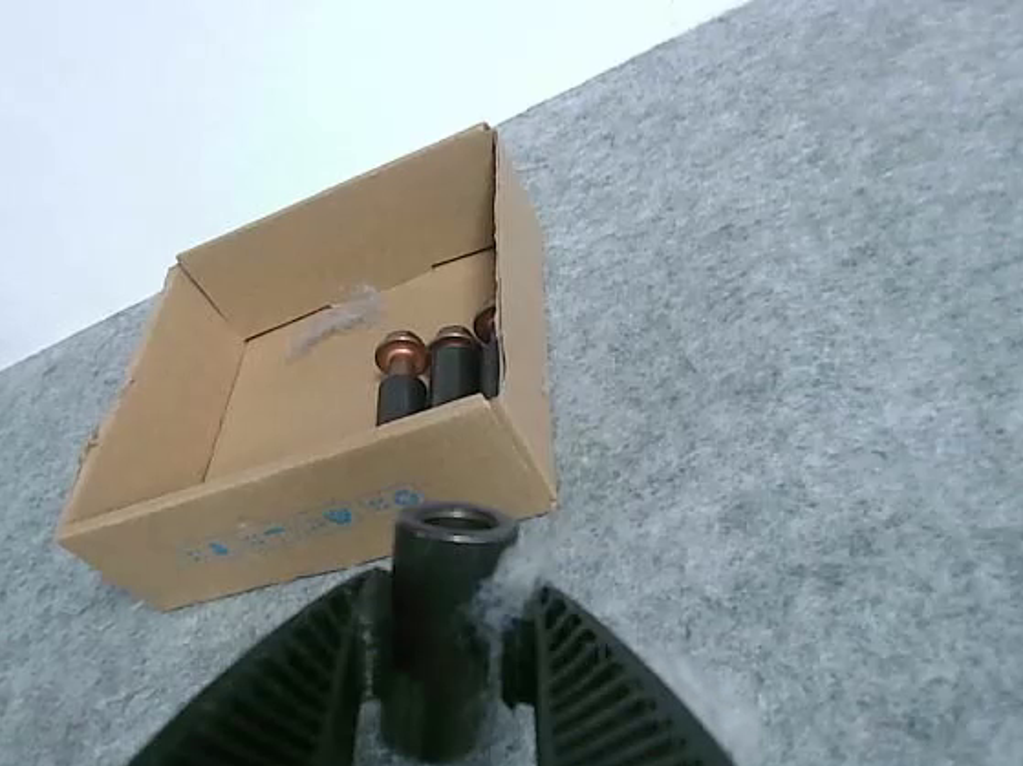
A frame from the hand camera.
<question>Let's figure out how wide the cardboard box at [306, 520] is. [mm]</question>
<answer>158 mm</answer>
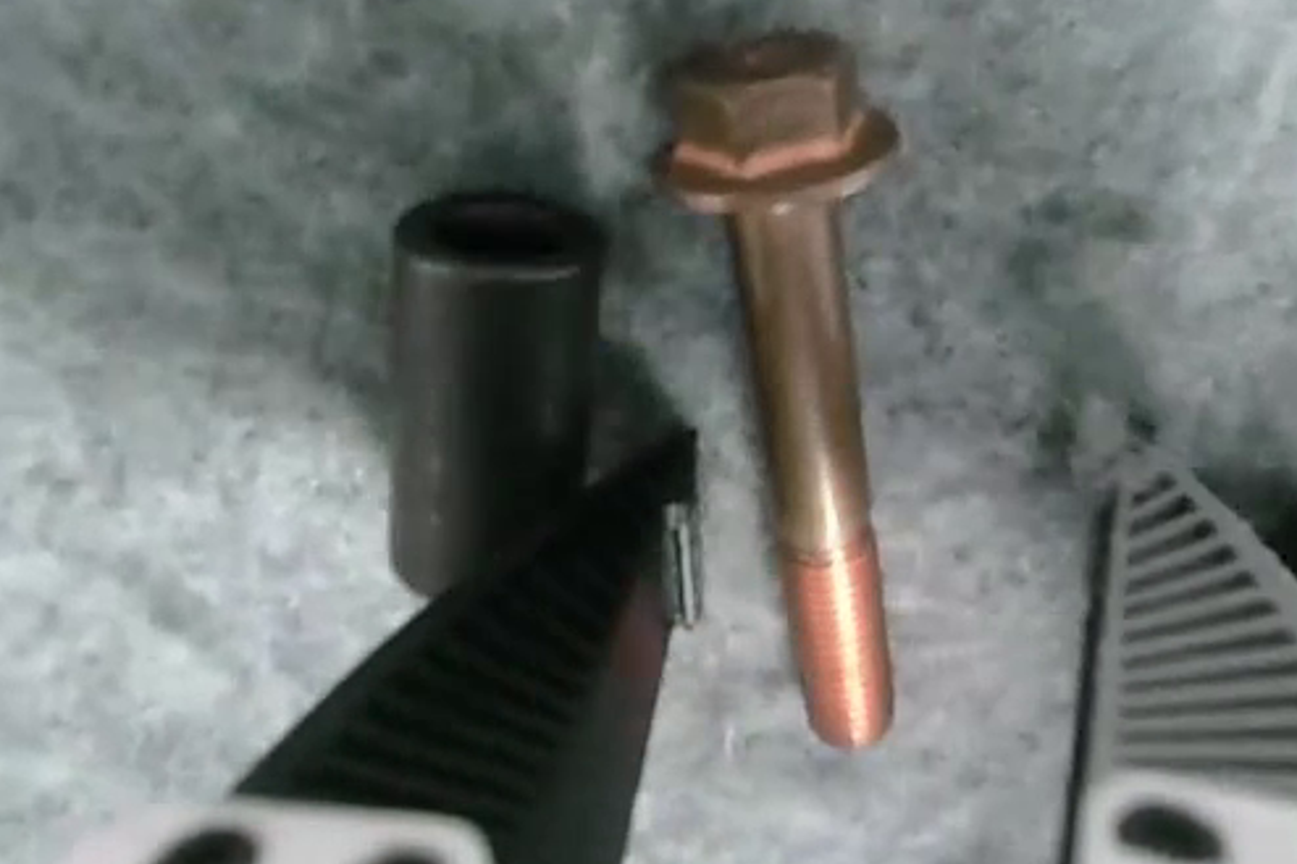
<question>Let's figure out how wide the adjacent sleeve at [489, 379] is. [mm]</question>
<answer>17 mm</answer>
